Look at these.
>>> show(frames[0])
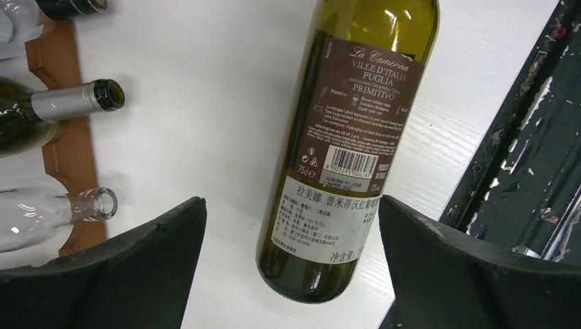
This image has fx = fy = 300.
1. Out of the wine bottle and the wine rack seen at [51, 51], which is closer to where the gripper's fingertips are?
the wine bottle
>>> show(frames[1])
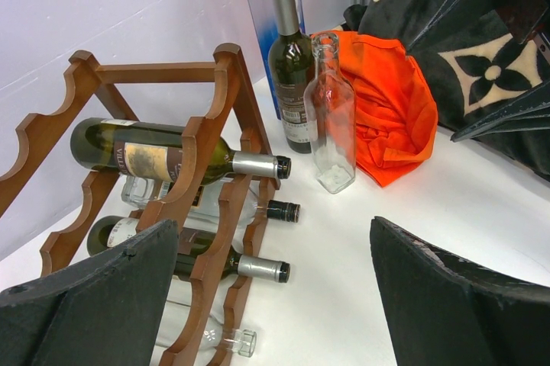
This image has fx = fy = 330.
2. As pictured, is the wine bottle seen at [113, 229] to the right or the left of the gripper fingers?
left
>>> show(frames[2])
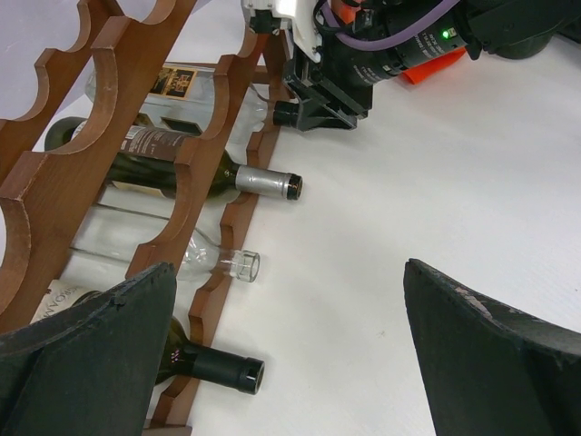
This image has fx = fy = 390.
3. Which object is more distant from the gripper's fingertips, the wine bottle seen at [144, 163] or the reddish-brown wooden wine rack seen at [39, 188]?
the wine bottle
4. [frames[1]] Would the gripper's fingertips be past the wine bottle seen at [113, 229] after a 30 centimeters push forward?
yes
